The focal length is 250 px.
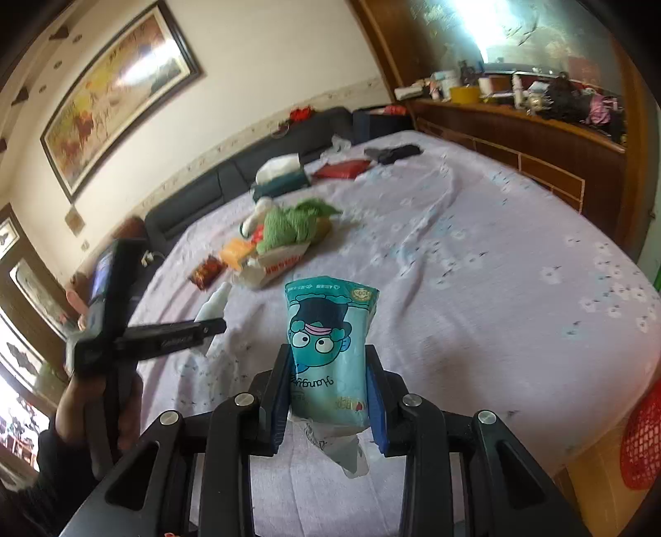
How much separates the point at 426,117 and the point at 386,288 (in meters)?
1.026

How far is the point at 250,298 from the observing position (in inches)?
14.29

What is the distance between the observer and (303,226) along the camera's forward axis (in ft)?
1.126

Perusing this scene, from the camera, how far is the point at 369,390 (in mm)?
97

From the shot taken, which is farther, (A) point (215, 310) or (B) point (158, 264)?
(B) point (158, 264)

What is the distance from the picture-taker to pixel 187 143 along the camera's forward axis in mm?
1542

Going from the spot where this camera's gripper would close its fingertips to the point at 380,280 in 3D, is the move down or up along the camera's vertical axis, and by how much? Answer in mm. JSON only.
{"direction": "up", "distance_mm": 43}

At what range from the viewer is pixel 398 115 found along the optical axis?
1129mm

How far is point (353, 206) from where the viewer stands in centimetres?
44.9

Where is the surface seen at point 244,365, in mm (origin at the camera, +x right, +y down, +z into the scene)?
(-93, 91, 271)

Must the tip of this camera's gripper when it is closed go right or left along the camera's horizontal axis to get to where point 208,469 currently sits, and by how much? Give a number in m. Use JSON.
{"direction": "left", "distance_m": 0.032}

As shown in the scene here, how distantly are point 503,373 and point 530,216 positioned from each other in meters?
0.237

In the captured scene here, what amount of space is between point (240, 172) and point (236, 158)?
13.3 centimetres

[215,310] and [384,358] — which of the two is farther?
[215,310]

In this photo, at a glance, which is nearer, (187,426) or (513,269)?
(187,426)

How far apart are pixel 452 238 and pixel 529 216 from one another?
0.427ft

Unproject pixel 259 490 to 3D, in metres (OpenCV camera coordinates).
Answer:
(-0.055, 0.168, 0.154)

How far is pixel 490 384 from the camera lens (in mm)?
154

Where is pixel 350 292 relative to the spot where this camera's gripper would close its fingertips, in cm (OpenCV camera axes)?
(1.1, -3.4, -0.3)

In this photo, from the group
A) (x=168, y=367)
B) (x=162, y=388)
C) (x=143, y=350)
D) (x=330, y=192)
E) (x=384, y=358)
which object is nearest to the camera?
(x=143, y=350)

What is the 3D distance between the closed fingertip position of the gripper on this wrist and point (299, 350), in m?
0.025

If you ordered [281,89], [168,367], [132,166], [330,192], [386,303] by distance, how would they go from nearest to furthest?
[386,303] → [168,367] → [330,192] → [281,89] → [132,166]

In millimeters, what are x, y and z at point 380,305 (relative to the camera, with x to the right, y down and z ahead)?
(57, 20, 260)

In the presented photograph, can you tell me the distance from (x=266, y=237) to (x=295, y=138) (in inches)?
55.66

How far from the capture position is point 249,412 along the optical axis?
7.5 cm

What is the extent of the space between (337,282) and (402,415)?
7.3cm

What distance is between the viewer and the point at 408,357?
0.674 feet
